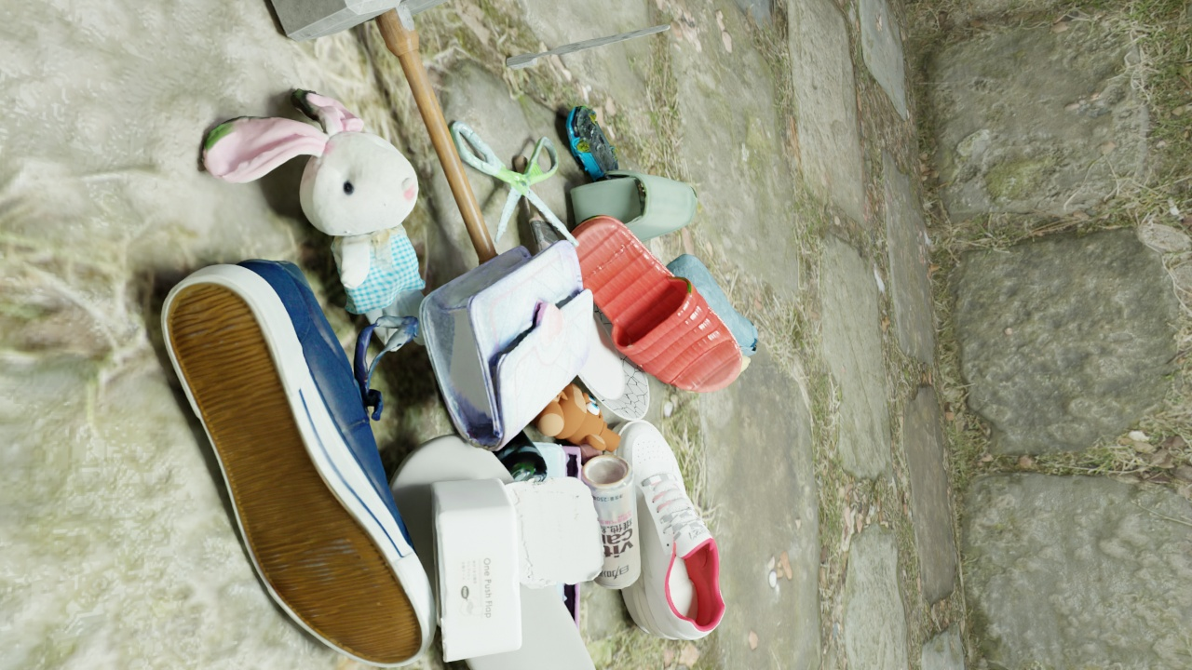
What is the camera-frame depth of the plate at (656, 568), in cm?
99.9
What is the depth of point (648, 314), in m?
0.869
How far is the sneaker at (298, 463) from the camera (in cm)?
58.5
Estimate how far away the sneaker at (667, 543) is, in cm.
89.9
